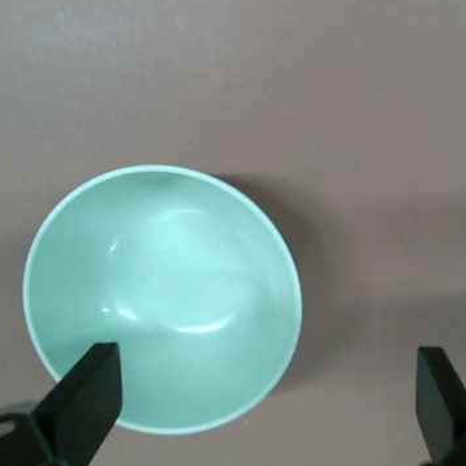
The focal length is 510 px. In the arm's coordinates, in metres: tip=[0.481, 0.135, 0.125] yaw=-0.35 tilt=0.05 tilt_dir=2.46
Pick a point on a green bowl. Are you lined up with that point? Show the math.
Green bowl: pixel (156, 262)
Spot straight below the gripper: (290, 282)
Error right in the picture ≈ -0.078 m
Error up in the picture ≈ -0.001 m
Picture right, in the arm's axes = (cos(yaw), sin(yaw)) = (cos(-0.35), sin(-0.35)) = (0.939, -0.343)
Picture up, in the arm's axes = (-sin(yaw), cos(yaw)) = (0.343, 0.939)
Move = error right × picture right + error up × picture up = -0.078 × (0.939, -0.343) + (-0.001) × (0.343, 0.939) = (-0.074, 0.026) m
Goal = tip + move = (0.481, 0.135) + (-0.074, 0.026) = (0.407, 0.161) m
Distance to move = √((-0.074)² + 0.026²) = 0.078 m
Lined up (within 0.02 m)? 0.078 ≥ 0.02, so no
